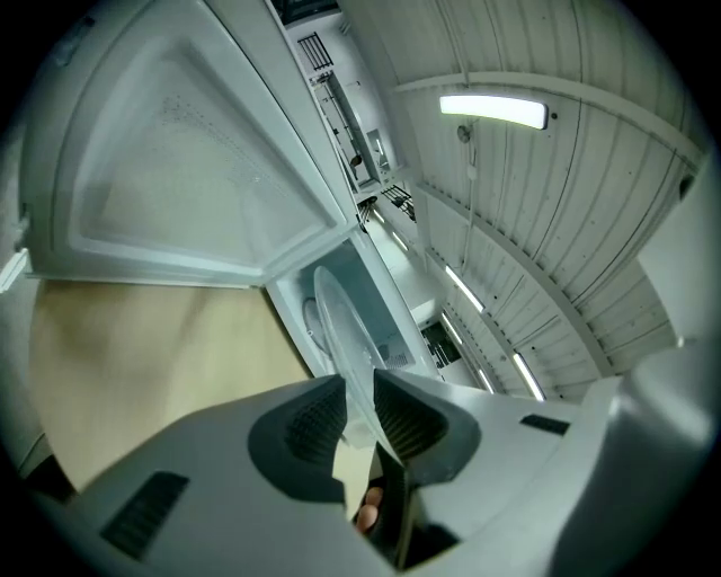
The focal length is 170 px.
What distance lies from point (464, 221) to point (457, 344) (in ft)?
10.931

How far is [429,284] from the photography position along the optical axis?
4.199 metres

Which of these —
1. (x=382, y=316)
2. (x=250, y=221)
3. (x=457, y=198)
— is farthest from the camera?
(x=457, y=198)

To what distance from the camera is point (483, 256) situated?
264.9cm

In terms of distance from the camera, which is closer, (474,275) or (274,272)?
(274,272)

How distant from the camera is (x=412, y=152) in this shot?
8.747ft

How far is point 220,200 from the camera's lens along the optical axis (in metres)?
0.119

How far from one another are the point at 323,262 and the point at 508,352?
4172mm

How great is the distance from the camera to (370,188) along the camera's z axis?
2843 millimetres

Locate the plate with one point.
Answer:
(341,326)

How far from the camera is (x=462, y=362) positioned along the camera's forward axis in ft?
13.229

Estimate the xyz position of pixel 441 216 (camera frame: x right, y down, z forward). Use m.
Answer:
(1.803, -1.574, 3.366)

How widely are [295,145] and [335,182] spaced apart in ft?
0.217

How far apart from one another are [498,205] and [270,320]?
2780mm

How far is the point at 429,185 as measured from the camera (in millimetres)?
3069

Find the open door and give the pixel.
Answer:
(180,169)

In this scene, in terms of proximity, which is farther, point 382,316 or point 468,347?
point 468,347

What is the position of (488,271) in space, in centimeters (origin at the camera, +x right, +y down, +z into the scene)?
(240.4, -32.3, 270.9)

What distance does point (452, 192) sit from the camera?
2.550 m
